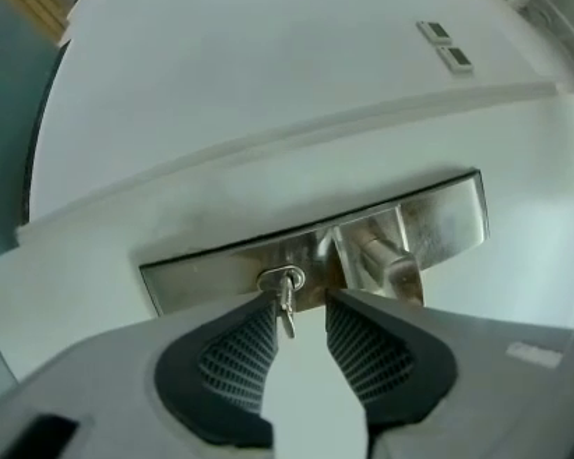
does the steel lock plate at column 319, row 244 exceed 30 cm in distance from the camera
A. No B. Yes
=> A.
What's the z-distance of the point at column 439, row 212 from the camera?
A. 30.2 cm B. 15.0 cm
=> B.
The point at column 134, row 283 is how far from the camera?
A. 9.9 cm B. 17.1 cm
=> B.
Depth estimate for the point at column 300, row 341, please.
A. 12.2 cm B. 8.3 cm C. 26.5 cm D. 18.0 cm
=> D.
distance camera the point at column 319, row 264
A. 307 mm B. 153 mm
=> B.
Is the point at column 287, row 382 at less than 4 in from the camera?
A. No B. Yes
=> A.
